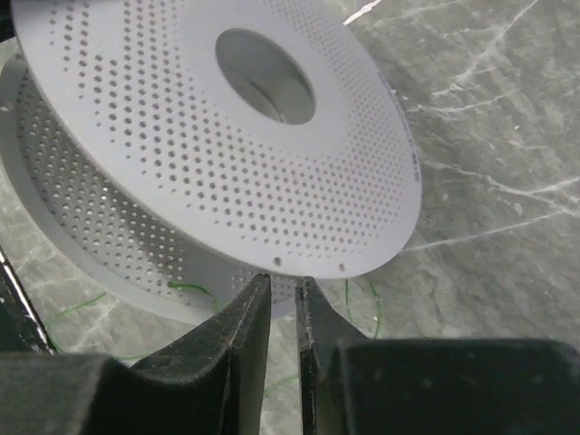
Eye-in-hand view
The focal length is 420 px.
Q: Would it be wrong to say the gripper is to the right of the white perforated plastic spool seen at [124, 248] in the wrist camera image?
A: no
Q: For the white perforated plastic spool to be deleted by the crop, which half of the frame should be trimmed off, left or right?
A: left
